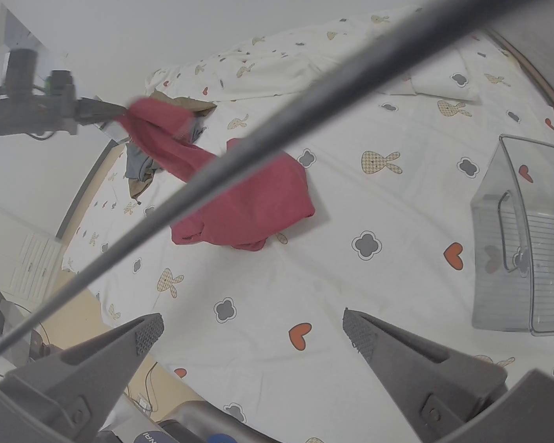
Prompt: Please tell me the depth of pixel (266,215) as seen from the camera. Tell me briefly.
Response: Somewhere near 352 mm.

Prompt: If you measured straight from pixel (121,55) to pixel (162,280) with a ruler, what would you get? Tell me briefly.
Response: Around 1792 mm.

Prompt: Please compare pixel (162,280) and pixel (389,338) and say which is nearer to the camera. Tell me briefly.
Response: Pretty sure it's pixel (389,338).

Prompt: How much greater is the camera distance to pixel (121,55) than to pixel (419,175)? Tell me briefly.
Response: Close to 667 mm.

Prompt: Which one is deeper in the image, pixel (250,246) or pixel (321,58)? Tell me briefly.
Response: Pixel (321,58) is the farther one.

